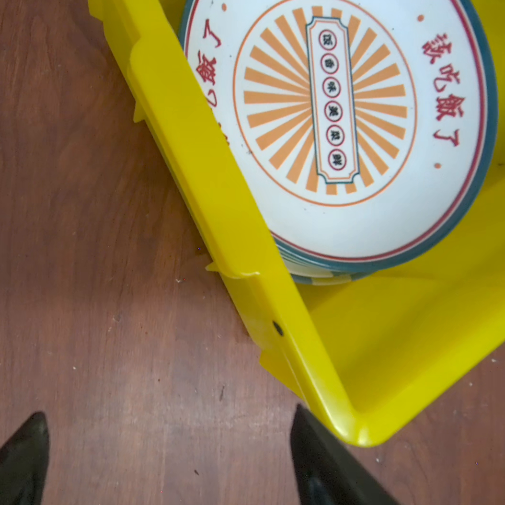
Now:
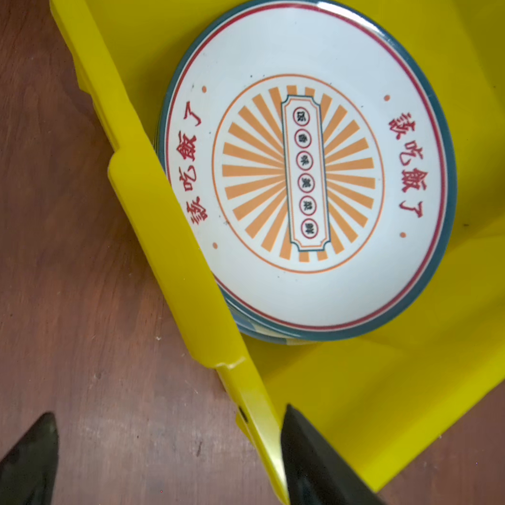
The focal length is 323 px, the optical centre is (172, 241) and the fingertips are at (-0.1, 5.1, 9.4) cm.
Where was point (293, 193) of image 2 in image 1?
[320, 122]
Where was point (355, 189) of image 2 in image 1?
[385, 119]
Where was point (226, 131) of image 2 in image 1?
[247, 55]
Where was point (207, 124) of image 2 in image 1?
[227, 47]
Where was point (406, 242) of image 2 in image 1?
[441, 173]
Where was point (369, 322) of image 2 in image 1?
[403, 253]
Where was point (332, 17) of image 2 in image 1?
out of view
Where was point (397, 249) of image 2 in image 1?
[432, 180]
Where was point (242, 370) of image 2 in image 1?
[277, 281]
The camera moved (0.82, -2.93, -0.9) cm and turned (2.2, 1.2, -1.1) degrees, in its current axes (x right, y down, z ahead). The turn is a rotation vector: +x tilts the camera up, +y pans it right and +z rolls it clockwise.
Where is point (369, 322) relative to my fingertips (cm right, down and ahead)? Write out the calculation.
Match in image 1: (403, 253)
Lens distortion: small, but non-square pixels can throw off triangulation
Depth ~ 19.4 cm
Right of the camera ~ 11.9 cm
Down from the camera ~ 4.5 cm
From the fingertips = (right, down, depth) - fingertips = (11.9, 4.5, 19.4) - (-0.1, 5.1, 9.4) = (12.0, -0.6, 10.0) cm
Between the fingers? no
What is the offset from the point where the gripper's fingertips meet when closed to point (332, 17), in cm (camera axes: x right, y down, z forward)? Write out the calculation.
Match in image 1: out of view, so can't triangulate
Depth ~ 21.4 cm
Right of the camera ~ 10.7 cm
Down from the camera ~ -13.9 cm
From the fingertips = (right, down, depth) - fingertips = (10.7, -13.9, 21.4) - (-0.1, 5.1, 9.4) = (10.8, -19.0, 12.0) cm
Between the fingers? no
